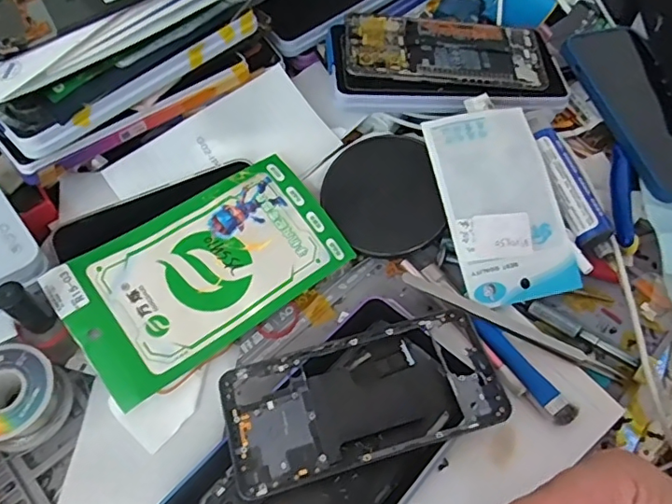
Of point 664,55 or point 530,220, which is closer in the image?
point 530,220

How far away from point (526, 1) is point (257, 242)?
0.350 metres

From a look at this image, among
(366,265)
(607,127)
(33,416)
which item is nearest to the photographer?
(33,416)

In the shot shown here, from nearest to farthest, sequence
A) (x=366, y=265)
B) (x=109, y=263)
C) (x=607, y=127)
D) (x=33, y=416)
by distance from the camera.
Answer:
(x=33, y=416) → (x=109, y=263) → (x=366, y=265) → (x=607, y=127)

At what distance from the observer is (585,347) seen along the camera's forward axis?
35.1 centimetres

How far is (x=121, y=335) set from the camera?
1.048 ft

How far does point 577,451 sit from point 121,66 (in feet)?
1.242

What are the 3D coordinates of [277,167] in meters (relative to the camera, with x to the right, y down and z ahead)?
(-0.043, -0.062, 0.385)

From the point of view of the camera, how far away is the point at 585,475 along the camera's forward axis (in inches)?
7.96

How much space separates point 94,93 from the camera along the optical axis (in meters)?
0.340

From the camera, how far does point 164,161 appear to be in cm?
38.3

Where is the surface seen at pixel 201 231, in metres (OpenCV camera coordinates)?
(-0.092, -0.014, 0.360)

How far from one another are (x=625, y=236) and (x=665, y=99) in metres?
0.155

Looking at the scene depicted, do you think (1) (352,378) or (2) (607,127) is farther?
(2) (607,127)

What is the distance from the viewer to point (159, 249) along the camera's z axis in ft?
1.145

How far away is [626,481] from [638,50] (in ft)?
1.327

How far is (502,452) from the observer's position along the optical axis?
31.3 cm

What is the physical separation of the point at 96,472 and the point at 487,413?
0.229 m

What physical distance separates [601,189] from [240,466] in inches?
13.08

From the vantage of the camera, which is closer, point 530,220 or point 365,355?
point 365,355

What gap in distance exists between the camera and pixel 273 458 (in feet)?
0.960

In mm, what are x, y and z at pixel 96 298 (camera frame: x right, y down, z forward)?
(-147, 28, 323)

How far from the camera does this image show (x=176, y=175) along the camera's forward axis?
0.385 m
